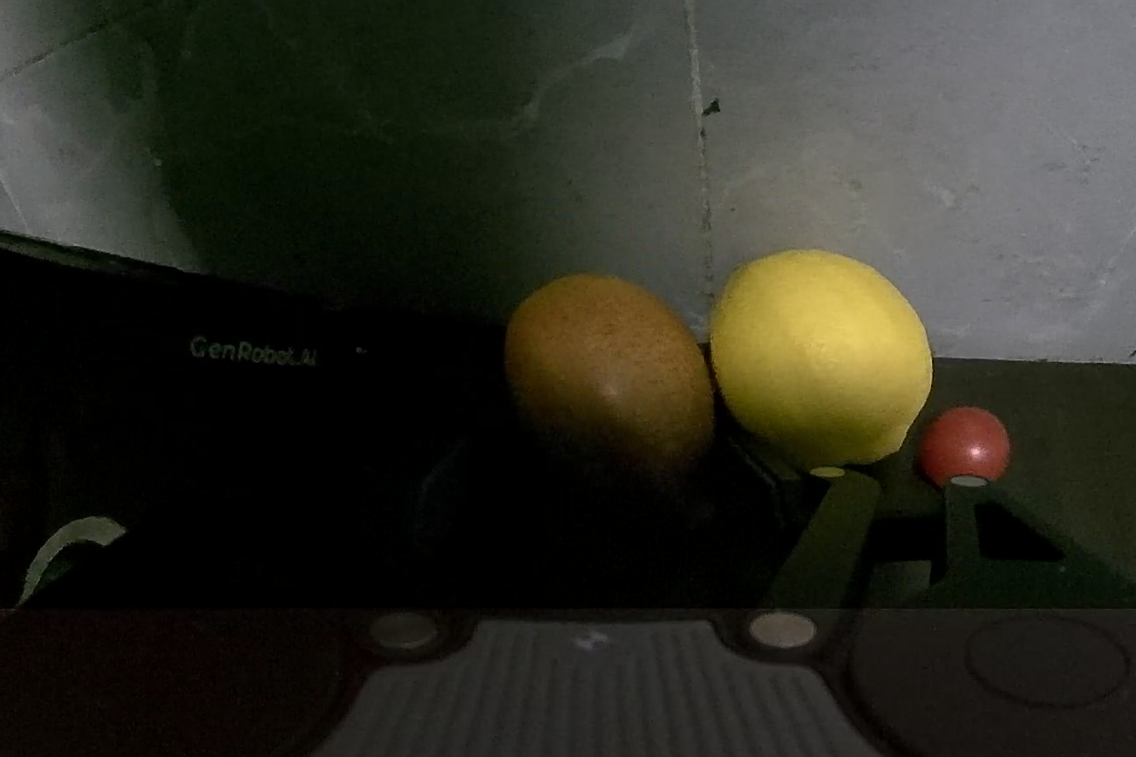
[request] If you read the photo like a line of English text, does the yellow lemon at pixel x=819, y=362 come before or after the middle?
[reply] After
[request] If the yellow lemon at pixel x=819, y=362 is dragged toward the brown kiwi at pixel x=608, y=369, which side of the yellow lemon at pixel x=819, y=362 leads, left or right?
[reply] Left
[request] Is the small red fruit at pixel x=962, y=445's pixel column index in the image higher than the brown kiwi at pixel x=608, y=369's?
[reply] Yes
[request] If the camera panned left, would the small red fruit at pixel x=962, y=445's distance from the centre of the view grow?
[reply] Yes
